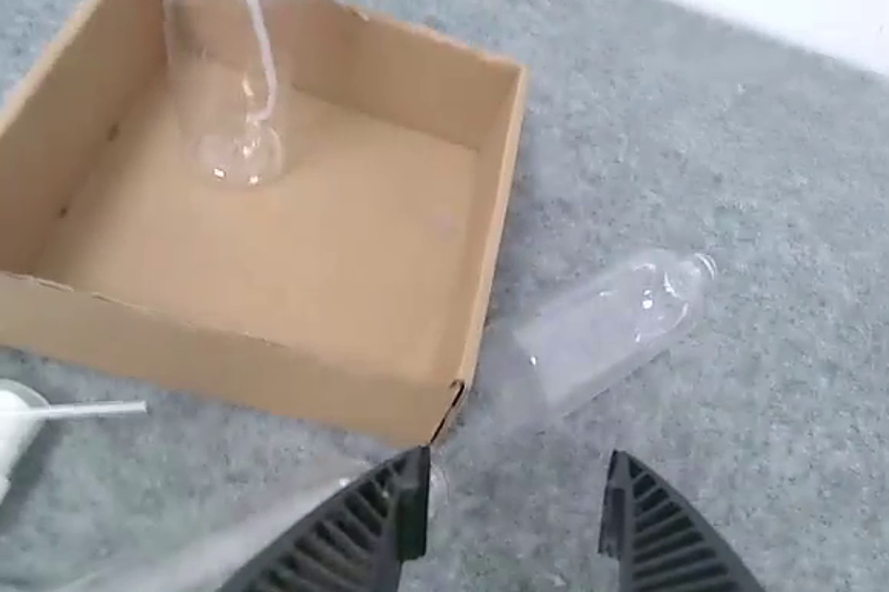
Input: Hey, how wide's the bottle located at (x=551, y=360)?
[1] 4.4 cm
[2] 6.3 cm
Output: 1
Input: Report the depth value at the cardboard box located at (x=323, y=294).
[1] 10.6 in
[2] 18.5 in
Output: 1
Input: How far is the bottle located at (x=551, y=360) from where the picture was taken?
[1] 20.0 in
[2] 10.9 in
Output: 2
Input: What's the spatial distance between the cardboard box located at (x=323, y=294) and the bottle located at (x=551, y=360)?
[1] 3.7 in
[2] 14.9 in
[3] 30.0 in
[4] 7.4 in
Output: 1
